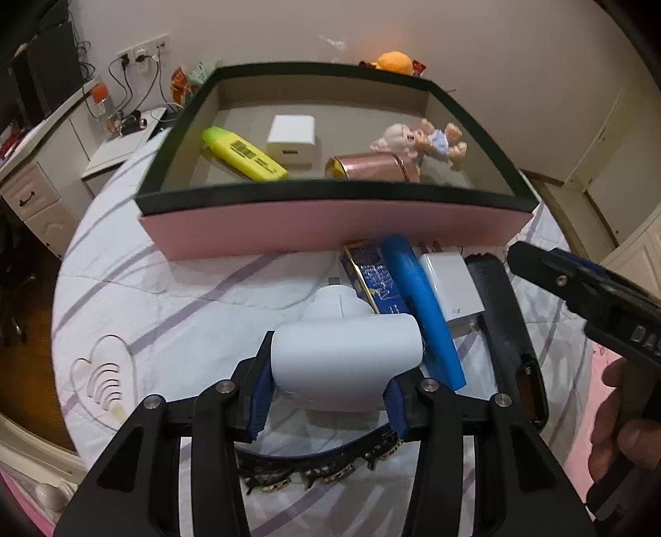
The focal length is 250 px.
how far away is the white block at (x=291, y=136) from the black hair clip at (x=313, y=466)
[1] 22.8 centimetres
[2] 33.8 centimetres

1

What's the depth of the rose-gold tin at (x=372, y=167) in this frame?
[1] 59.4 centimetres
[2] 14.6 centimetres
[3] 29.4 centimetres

2

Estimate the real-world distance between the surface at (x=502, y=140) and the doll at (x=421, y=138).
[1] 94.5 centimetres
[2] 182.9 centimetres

2

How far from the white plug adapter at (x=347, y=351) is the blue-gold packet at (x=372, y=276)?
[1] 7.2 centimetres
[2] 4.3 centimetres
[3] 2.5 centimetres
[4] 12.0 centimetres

1

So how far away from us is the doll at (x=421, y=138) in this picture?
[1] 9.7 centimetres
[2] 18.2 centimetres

2

